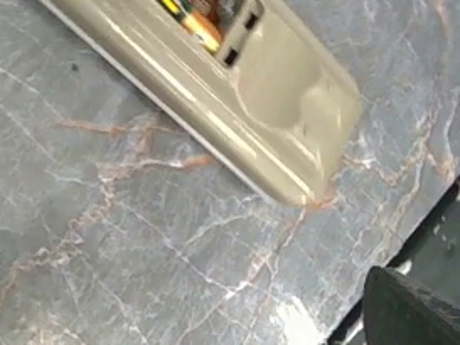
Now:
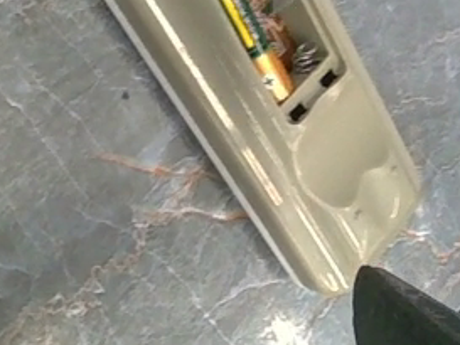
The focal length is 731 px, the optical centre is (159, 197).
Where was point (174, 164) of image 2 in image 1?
[127, 122]
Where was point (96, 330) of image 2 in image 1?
[81, 276]
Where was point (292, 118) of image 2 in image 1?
[227, 64]
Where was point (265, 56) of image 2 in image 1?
[191, 16]
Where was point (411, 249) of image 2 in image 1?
[361, 176]
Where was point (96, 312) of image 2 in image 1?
[79, 260]
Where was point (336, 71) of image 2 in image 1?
[256, 13]
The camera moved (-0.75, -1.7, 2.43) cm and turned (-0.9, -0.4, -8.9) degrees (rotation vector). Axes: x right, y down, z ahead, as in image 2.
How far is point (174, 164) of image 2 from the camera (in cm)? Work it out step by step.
In image 1: (127, 122)
Lens distortion: small
Corrected for the turn = (127, 122) rotated by (0.9, 0.4, 8.9) degrees = (145, 107)
Parallax in y = 107 - 164 = -57 px
Pixels from centre = 107 - 197 = -90 px
Depth = (focal length * move down - pixels from centre * move ahead) / parallax = (731 * (-1.7) - (-90) * 2.43) / (-57) = (-1242.7 - (-218.7)) / (-57) = -1024 / (-57) = 18.0 cm
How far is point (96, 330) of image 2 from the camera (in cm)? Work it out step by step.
In image 1: (81, 276)
Lens distortion: small
Corrected for the turn = (81, 276) rotated by (0.9, 0.4, 8.9) degrees = (76, 252)
Parallax in y = 252 - 330 = -78 px
Pixels from centre = 252 - 197 = 55 px
Depth = (focal length * move down - pixels from centre * move ahead) / parallax = (731 * (-1.7) - 55 * 2.43) / (-78) = (-1242.7 - 133.65) / (-78) = -1376.35 / (-78) = 17.6 cm
